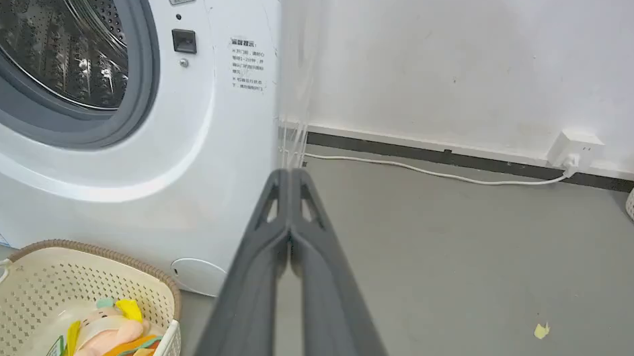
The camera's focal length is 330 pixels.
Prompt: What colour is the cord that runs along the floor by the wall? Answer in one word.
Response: White

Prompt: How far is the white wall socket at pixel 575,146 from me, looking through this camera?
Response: 847 millimeters.

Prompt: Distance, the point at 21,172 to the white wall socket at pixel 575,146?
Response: 1145 millimeters.

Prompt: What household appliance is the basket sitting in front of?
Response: The basket is sitting in front of a washing machine.

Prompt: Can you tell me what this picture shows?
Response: A dark gripper points into a room with a white front-loading washing machine, a basket holding colourful items, and a grey floor with a white cord running to an outlet on the wall.

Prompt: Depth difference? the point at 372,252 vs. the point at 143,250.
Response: 248 millimeters.

